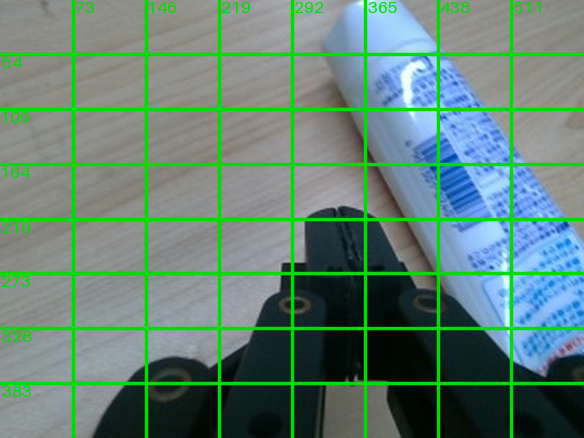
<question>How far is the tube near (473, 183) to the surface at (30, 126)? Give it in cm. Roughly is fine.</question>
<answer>The estimated distance from the surface at (30, 126) to the tube near (473, 183) is 17 cm.</answer>
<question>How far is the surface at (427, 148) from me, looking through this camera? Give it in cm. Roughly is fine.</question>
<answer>Measured from the camera, the surface at (427, 148) is 13 cm away.</answer>
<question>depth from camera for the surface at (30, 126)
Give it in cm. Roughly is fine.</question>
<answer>The distance between the lens and the surface at (30, 126) is 16 cm.</answer>
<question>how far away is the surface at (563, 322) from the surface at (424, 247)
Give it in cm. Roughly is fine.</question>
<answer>The distance separating the surface at (424, 247) and the surface at (563, 322) is roughly 5 cm.</answer>
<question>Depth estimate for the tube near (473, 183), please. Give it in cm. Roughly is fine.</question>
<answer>From where the picture was taken, the tube near (473, 183) is about 13 cm away.</answer>
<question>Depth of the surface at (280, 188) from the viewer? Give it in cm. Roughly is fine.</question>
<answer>The range from the camera to the surface at (280, 188) is 15 cm.</answer>
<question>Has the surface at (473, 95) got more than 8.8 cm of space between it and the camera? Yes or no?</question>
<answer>Yes.</answer>
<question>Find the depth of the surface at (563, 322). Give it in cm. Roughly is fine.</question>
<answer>The distance from the camera to the surface at (563, 322) is 12 cm.</answer>
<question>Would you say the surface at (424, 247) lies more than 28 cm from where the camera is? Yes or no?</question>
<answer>No.</answer>
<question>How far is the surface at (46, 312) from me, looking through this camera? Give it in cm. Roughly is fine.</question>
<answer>Measured from the camera, the surface at (46, 312) is 13 cm away.</answer>
